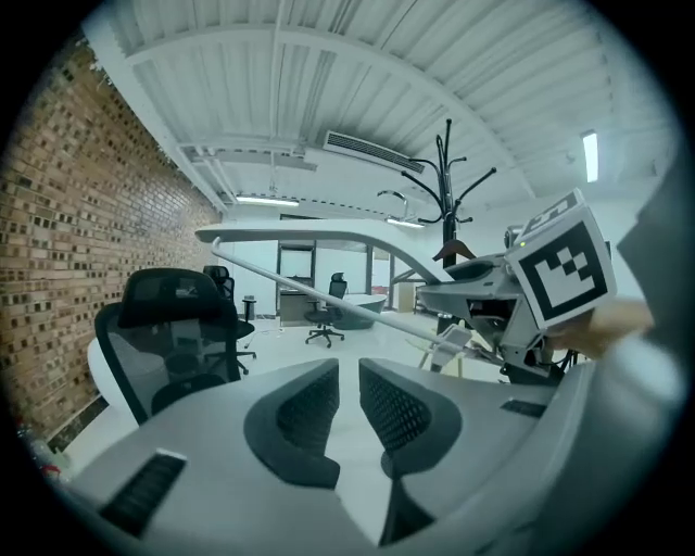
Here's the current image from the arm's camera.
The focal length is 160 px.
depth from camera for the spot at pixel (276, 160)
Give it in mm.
3158 mm
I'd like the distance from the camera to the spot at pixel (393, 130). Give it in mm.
2451 mm
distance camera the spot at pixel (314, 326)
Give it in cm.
515.8 cm
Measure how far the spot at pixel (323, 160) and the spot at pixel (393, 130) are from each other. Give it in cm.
145.9 cm
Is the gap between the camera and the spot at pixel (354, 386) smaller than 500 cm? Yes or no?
yes
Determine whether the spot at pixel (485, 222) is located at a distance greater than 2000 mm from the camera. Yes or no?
yes
